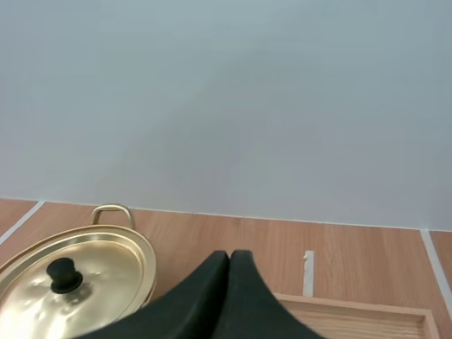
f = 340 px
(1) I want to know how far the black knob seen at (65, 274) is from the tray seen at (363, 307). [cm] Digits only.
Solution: 29.7
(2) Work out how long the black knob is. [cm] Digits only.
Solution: 3.3
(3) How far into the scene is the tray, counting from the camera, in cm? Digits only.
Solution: 35.5
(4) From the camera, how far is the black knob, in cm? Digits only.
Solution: 30.8
